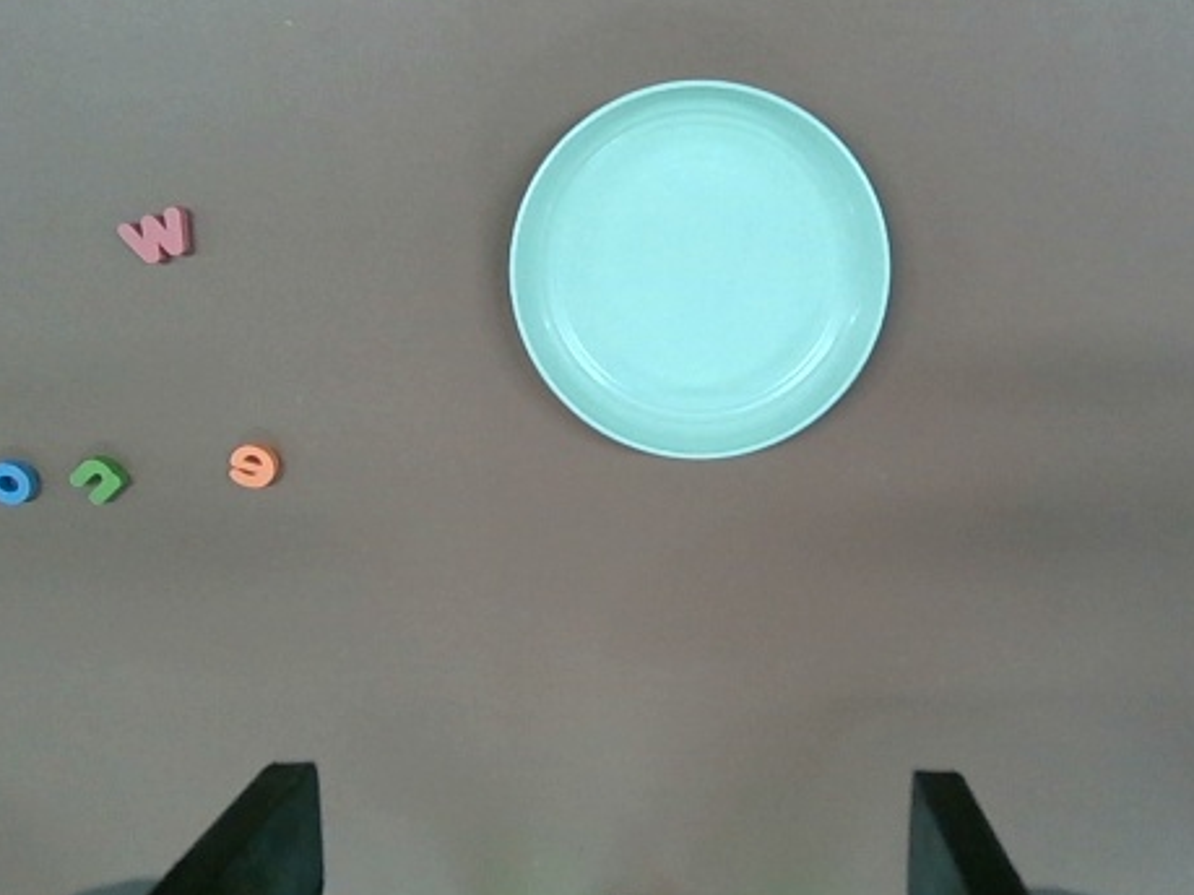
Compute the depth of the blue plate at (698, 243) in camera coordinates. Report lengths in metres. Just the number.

0.540

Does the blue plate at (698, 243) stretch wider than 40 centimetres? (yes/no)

no

